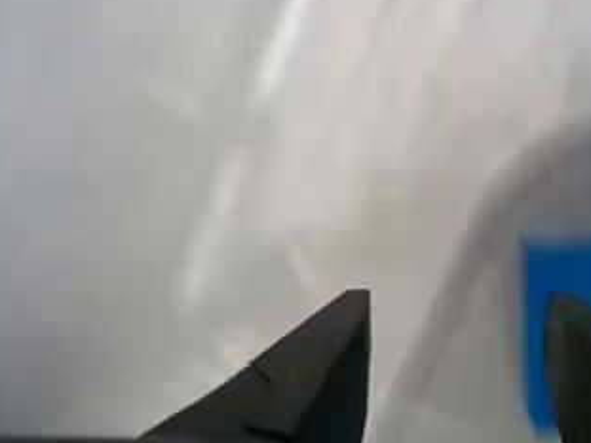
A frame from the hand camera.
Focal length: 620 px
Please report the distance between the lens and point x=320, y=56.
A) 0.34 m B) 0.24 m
B)
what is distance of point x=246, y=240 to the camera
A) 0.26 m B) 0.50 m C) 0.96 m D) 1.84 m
A)
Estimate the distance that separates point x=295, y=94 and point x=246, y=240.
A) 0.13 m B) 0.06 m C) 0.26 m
B)
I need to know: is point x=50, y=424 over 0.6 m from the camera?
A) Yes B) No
B)
